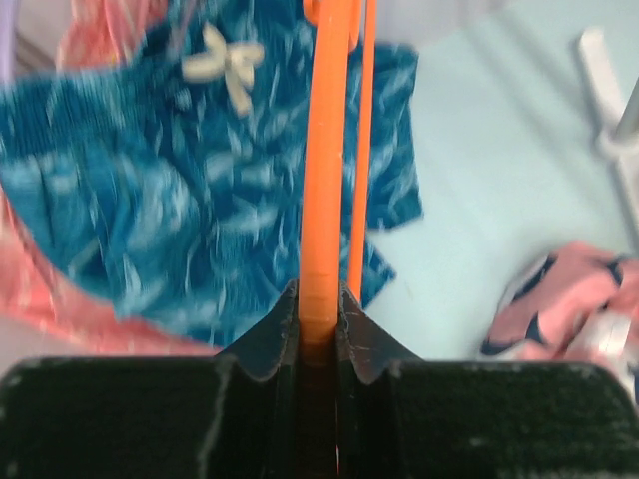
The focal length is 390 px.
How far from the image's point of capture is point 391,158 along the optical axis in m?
0.63

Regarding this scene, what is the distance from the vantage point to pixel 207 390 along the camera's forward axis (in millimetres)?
36

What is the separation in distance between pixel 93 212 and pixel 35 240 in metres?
0.04

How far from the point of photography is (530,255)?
0.51 meters

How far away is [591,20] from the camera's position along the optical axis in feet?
1.94

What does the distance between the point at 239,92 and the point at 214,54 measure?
45mm

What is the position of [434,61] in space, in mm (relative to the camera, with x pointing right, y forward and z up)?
(192, 664, 310)

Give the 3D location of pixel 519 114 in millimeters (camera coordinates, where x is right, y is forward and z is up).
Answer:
(296, 581, 193)

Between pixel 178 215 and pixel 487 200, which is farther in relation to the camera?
pixel 487 200

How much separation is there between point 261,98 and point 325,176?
41.7 cm

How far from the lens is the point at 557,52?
59.3cm

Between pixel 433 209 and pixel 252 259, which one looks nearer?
pixel 252 259

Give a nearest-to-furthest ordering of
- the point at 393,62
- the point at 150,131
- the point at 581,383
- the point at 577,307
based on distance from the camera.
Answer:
1. the point at 581,383
2. the point at 150,131
3. the point at 577,307
4. the point at 393,62

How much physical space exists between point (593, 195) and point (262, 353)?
0.57 metres

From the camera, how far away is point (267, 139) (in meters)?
0.50

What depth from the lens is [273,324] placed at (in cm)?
9.8

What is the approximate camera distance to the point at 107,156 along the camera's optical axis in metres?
0.26
